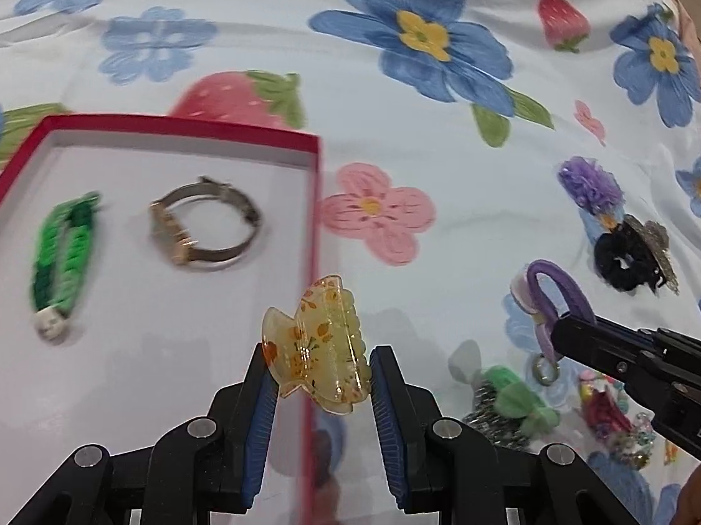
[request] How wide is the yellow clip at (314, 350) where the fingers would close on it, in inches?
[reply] Best guess: 1 inch.
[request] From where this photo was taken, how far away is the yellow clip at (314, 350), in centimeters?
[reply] 11 centimeters.
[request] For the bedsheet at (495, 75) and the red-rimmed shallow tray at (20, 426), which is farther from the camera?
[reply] The bedsheet, it's more distant.
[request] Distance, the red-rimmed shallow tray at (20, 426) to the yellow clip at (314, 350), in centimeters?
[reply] ~15 centimeters
